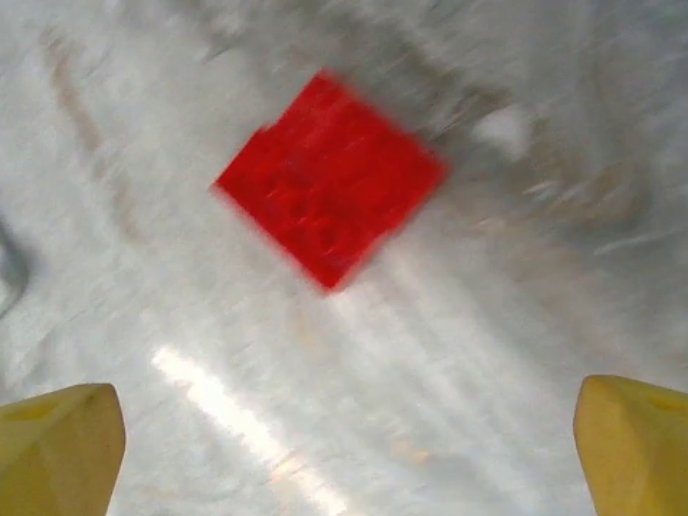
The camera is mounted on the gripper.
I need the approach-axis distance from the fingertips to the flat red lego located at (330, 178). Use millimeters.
126 mm.
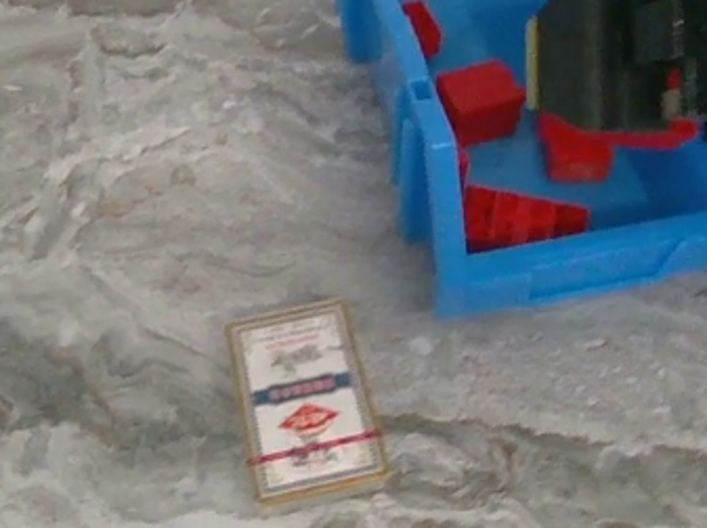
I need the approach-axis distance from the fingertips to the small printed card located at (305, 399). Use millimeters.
223 mm.
